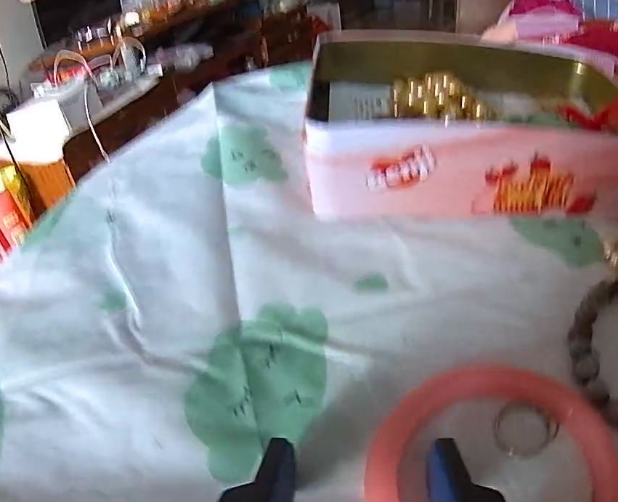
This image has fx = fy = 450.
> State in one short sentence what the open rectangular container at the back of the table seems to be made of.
It seems to be made of metal.
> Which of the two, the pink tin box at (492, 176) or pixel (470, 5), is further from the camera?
Pixel (470, 5).
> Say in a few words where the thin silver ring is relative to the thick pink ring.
inside the pink ring
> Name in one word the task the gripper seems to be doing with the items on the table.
Grasping
